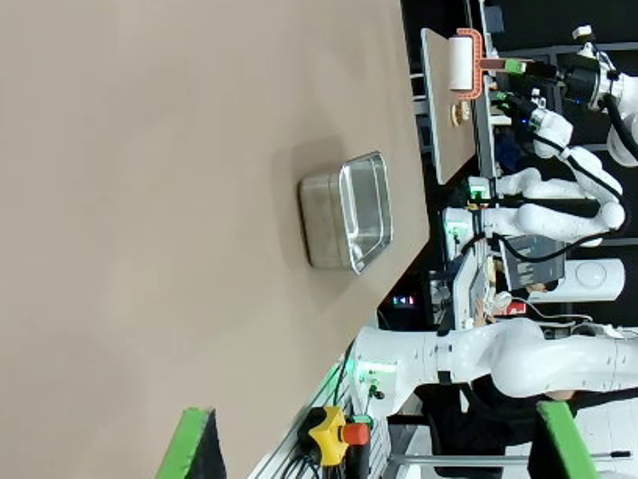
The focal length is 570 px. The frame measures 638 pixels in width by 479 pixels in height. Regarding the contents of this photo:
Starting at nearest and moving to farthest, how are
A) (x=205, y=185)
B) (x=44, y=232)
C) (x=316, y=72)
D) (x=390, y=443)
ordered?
(x=44, y=232), (x=205, y=185), (x=316, y=72), (x=390, y=443)

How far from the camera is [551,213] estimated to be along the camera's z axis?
207.1cm

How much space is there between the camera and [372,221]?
76.3cm

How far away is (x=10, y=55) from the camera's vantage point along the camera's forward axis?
28.0cm

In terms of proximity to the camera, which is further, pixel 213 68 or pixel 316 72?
pixel 316 72

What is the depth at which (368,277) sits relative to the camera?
829 mm

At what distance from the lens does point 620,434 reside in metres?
3.109

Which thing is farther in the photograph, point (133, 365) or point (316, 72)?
point (316, 72)

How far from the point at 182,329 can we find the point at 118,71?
194 millimetres

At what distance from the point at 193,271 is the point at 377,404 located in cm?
82.5

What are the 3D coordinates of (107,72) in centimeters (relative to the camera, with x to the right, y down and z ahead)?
(-14.5, -11.3, 35.7)

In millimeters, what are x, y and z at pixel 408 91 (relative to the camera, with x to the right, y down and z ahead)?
(188, -317, 1175)

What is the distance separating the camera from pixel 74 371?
0.316 m

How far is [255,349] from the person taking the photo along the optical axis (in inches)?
20.46

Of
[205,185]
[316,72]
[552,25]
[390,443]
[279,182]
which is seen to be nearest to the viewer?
[205,185]

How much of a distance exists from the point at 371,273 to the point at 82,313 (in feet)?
1.839

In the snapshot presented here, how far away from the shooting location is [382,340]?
1.162 meters

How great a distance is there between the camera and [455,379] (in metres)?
1.104

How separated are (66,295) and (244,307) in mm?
210

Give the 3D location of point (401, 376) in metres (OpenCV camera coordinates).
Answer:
(0.165, 0.279, 1.126)

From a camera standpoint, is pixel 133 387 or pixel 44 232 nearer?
pixel 44 232

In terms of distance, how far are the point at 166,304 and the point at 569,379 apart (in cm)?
85.9

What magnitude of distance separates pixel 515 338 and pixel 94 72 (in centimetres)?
92.9
